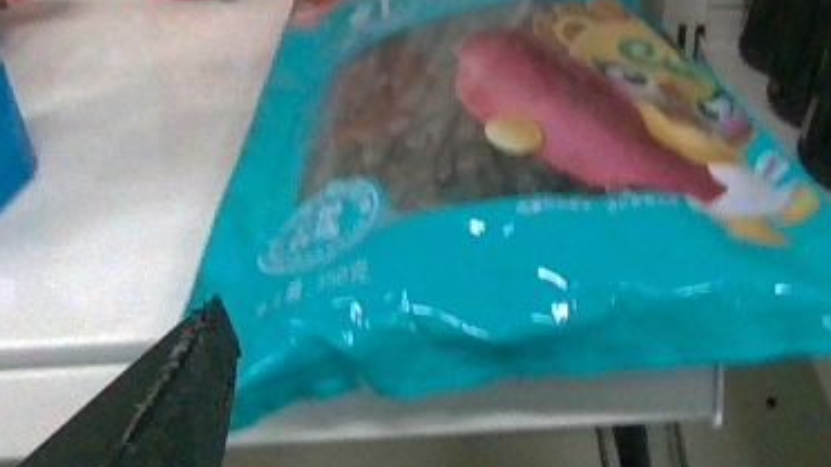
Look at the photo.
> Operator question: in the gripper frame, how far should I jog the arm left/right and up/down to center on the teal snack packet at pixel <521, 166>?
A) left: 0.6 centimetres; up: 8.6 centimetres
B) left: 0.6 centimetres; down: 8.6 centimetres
B) left: 0.6 centimetres; down: 8.6 centimetres
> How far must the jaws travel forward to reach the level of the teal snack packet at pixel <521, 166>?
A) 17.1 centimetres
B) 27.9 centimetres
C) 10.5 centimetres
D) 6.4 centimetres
A) 17.1 centimetres
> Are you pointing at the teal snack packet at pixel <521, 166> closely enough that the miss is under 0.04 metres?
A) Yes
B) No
B) No
